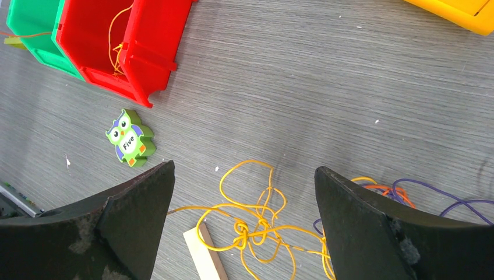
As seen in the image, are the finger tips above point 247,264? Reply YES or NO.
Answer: YES
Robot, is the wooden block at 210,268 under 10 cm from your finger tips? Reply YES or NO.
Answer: NO
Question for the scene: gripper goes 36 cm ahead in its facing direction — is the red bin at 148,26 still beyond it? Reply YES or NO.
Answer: NO
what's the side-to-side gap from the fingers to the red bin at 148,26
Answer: 0.103 m left
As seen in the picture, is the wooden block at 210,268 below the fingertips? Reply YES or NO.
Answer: YES
